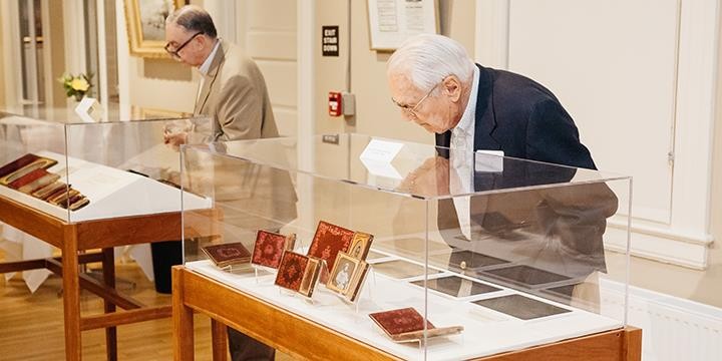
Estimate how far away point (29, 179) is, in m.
4.574
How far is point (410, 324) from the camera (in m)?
2.188
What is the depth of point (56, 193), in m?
4.301
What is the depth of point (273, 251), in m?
2.844
